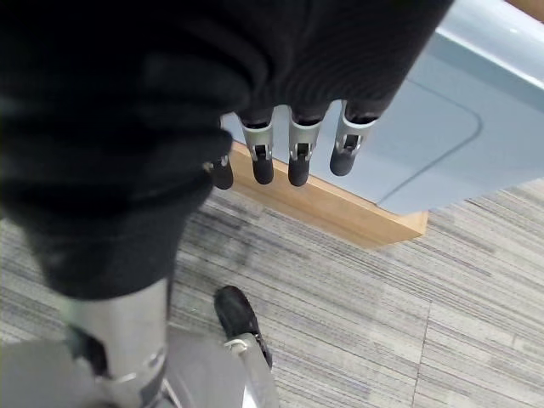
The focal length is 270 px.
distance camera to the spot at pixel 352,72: 8 cm
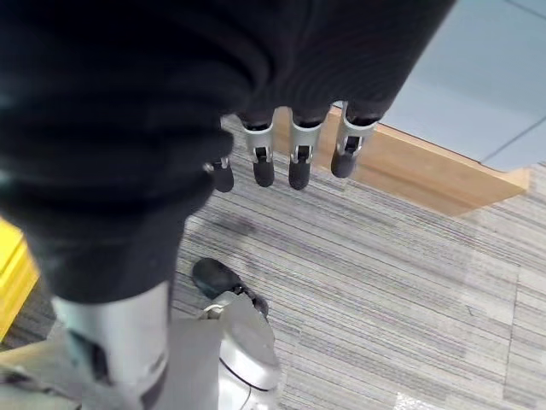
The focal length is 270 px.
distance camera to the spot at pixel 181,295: 56 cm
